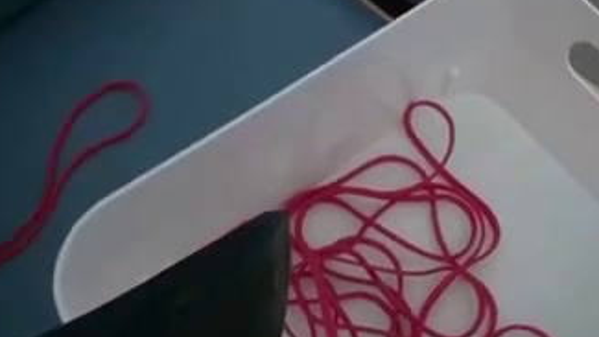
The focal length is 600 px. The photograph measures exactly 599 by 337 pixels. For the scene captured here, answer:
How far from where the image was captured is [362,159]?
0.861 feet

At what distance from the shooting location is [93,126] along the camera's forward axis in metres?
0.276

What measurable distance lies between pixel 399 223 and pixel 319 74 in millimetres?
87

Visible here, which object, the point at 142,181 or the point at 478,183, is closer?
the point at 142,181

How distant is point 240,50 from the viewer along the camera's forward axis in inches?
11.48

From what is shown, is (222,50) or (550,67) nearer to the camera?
(550,67)

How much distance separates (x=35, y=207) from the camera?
0.857 feet

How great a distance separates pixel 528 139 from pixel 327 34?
110 mm

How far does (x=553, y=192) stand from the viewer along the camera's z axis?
0.831 ft

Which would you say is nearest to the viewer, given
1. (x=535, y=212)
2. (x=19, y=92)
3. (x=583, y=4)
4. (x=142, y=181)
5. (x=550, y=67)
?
(x=142, y=181)

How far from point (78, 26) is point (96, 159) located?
71 mm

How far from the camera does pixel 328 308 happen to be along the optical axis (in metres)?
0.235

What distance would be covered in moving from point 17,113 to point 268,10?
11.9 centimetres

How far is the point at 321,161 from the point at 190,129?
6.3 cm

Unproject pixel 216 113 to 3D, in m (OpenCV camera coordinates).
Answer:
(-0.036, -0.025, 0.278)

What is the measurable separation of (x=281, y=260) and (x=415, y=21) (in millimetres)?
131

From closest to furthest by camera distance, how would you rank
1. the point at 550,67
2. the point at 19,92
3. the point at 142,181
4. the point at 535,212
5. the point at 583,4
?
the point at 142,181, the point at 583,4, the point at 550,67, the point at 535,212, the point at 19,92

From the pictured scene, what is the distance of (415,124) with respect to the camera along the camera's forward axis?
0.878 ft

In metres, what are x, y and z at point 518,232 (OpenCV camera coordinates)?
(0.094, 0.028, 0.247)

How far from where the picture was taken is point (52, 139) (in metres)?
0.273

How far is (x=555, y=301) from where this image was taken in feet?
0.770

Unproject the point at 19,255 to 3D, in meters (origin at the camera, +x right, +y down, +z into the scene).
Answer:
(-0.105, 0.033, 0.253)
